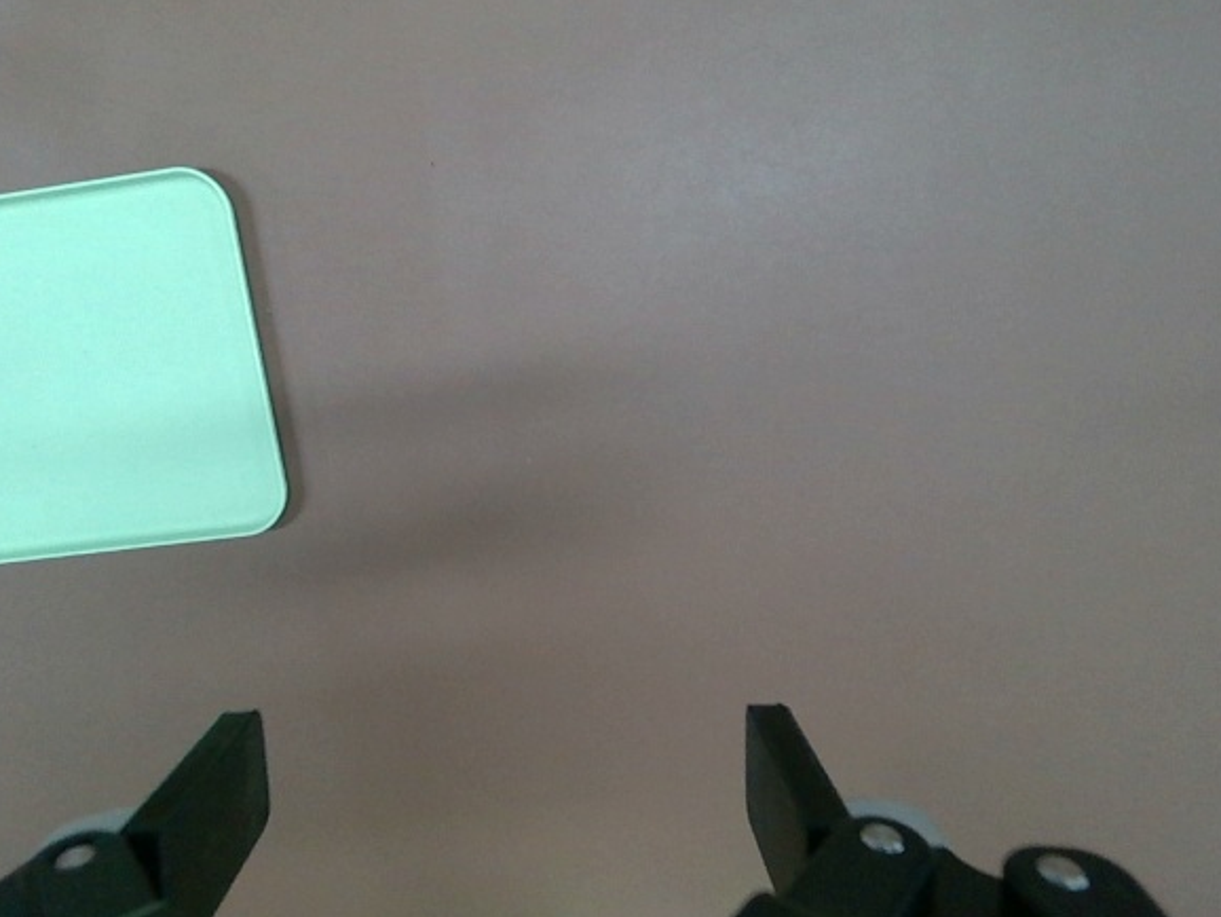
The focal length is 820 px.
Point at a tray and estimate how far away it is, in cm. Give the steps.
Location: (74, 396)
Edges: (44, 190), (85, 553)
Apparent span = sqrt((85 - 44)**2 + (553 - 190)**2) = 365 px
Actual span ~ 26.9 cm
Distance = focal length * actual span / apparent span = 820 * 26.9 / 365 = 60.4 cm
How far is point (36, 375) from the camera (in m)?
0.596
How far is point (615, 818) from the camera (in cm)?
63.6
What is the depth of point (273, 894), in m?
0.669
